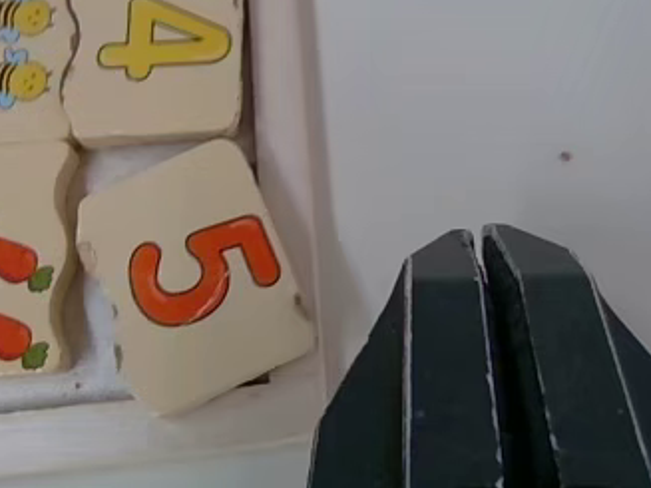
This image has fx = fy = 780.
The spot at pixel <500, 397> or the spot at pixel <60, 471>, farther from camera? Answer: spot at pixel <60, 471>
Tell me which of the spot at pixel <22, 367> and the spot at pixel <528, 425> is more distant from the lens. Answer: spot at pixel <22, 367>
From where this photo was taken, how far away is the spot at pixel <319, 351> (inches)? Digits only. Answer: 4.6
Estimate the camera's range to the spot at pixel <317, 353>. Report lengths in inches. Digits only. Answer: 4.6
